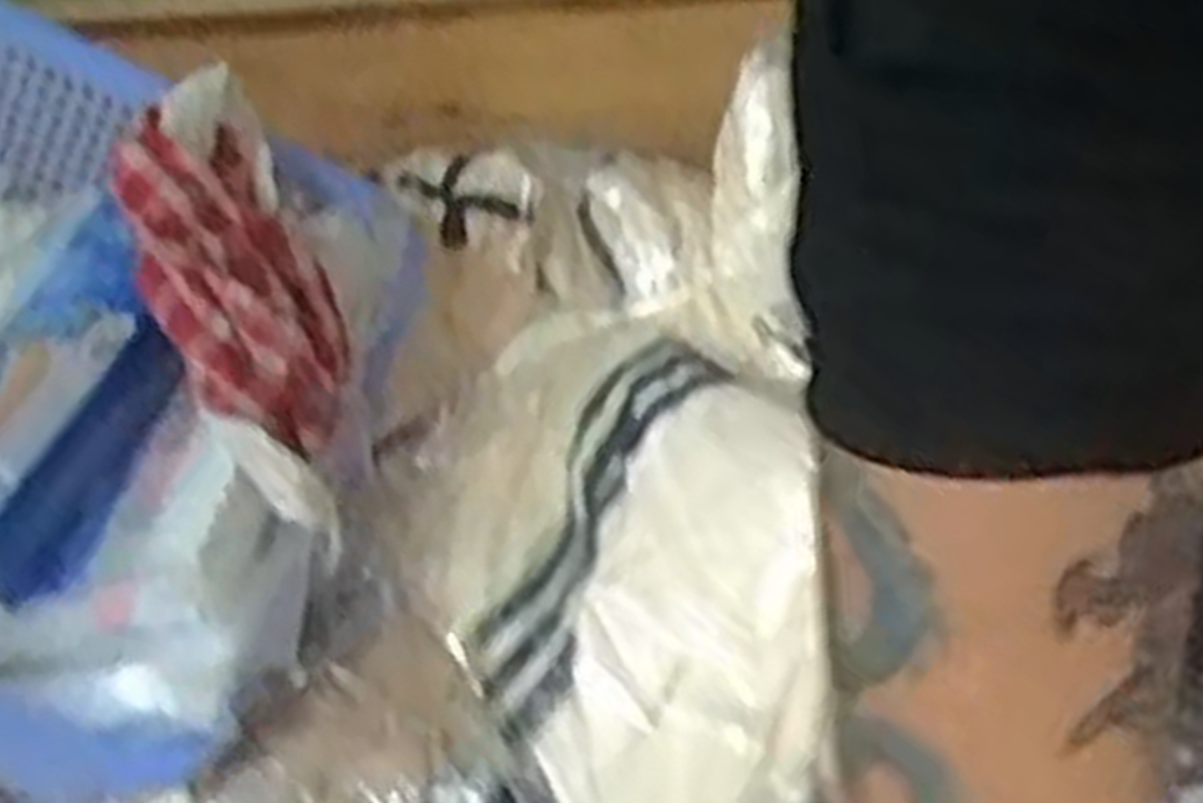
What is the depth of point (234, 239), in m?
0.63
